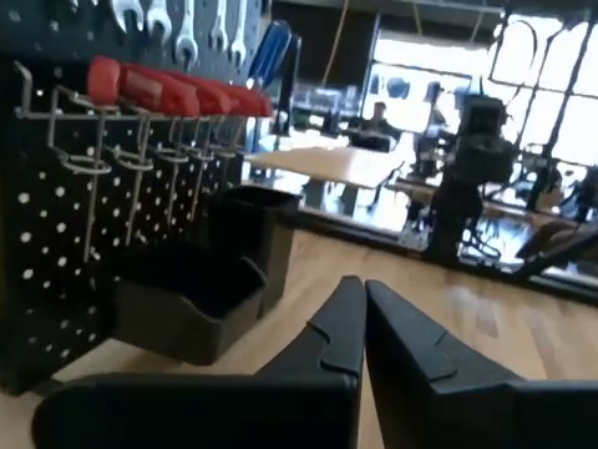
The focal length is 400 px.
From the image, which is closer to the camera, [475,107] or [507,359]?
[507,359]

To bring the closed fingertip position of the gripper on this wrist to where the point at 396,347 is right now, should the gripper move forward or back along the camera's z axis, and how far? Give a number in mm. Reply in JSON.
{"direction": "back", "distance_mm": 38}

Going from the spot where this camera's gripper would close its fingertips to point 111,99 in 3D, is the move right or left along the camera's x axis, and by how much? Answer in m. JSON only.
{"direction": "left", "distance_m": 0.151}

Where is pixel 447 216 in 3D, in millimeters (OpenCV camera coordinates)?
(256, -14, 677)

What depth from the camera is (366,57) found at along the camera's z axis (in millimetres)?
3529

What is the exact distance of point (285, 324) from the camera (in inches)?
17.92

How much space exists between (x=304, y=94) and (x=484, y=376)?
3.90 m

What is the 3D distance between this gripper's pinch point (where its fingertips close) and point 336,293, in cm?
1.9

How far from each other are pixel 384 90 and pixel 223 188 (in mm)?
3437

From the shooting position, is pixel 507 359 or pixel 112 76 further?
pixel 507 359

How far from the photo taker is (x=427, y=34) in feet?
11.25

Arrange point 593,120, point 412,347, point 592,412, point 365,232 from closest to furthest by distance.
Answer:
point 592,412
point 412,347
point 365,232
point 593,120

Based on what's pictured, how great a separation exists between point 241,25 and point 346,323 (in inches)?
18.04

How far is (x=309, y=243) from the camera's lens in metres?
0.71

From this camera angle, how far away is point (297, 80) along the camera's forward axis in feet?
12.32

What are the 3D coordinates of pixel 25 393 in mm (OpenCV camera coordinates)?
(-199, 124, 306)

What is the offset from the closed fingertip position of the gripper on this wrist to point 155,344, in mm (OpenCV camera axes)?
(-139, 82, 241)

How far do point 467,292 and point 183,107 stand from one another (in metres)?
0.50

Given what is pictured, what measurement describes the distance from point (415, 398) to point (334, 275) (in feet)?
1.78

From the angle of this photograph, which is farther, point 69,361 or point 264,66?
point 264,66

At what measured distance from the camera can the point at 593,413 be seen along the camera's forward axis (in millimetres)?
33

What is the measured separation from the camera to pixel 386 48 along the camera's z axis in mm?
3557

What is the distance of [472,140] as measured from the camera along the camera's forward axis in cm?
54.1

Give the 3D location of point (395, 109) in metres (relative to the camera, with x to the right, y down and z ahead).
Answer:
(0.861, -1.023, 3.540)

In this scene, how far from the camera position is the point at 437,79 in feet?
11.27

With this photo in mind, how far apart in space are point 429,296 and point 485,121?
10.19 inches

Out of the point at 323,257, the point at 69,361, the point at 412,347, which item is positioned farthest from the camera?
the point at 323,257
